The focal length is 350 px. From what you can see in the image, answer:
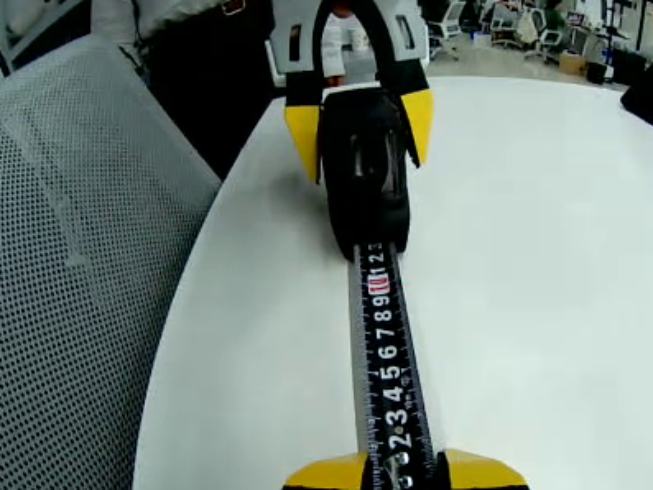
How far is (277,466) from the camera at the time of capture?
12.1 cm

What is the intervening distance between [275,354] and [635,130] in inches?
19.78

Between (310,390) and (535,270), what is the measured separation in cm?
13.8

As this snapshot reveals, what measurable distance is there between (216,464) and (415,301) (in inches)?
4.92

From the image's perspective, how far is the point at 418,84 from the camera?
19.4cm

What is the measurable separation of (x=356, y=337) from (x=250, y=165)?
238mm

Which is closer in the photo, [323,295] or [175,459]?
[175,459]

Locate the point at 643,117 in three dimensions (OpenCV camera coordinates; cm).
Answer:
(46.3, -22.3, 34.4)

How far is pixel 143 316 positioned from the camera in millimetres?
216

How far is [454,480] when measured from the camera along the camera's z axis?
0.071 m

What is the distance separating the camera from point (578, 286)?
0.155 metres

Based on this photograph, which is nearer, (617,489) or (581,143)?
(617,489)

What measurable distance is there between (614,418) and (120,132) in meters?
0.366

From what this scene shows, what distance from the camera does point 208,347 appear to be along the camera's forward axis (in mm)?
176

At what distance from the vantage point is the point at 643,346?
0.116m

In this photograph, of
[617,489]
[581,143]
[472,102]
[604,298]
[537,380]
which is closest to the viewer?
[617,489]

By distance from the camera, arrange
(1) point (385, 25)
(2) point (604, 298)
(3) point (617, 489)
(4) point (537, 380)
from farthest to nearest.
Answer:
(1) point (385, 25) > (2) point (604, 298) > (4) point (537, 380) > (3) point (617, 489)

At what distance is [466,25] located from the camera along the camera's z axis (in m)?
3.835

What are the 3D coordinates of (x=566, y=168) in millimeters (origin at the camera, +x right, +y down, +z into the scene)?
(205, -75, 250)

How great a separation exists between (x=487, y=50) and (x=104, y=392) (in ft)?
16.232

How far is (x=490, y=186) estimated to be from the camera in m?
0.241

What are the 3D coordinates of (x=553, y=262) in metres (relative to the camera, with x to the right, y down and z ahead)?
(0.131, 0.007, 0.172)

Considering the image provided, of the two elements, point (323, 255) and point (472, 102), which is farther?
point (472, 102)
